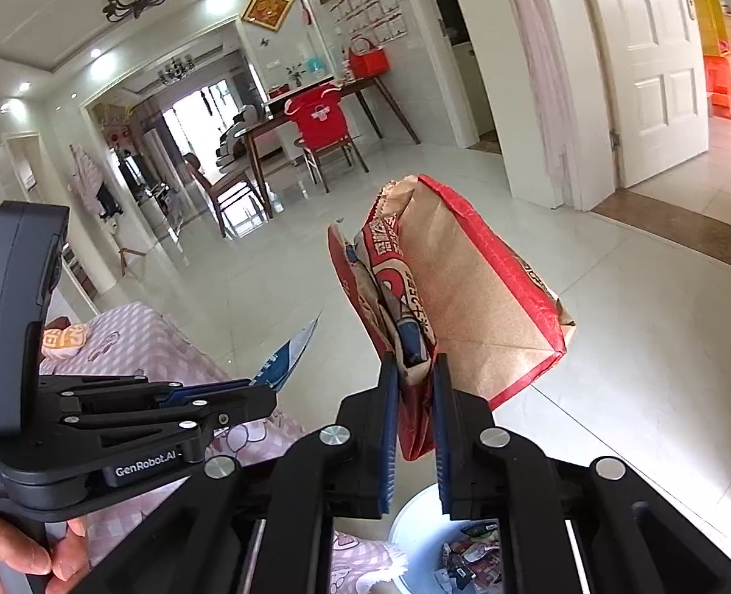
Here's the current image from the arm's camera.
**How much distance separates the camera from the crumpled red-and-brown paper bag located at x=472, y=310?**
The estimated depth of the crumpled red-and-brown paper bag located at x=472, y=310 from the camera is 0.126 meters.

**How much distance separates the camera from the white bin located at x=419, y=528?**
The estimated depth of the white bin located at x=419, y=528 from the camera is 0.564 meters.

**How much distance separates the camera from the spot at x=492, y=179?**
The estimated depth of the spot at x=492, y=179 from the camera is 1.945 meters.

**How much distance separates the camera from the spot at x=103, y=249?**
The estimated depth of the spot at x=103, y=249 from the camera is 3.546 meters.

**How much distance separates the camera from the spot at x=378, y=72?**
The estimated depth of the spot at x=378, y=72 from the camera is 2.734 meters.

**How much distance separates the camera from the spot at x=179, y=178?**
The estimated depth of the spot at x=179, y=178 from the camera is 4.679 meters.

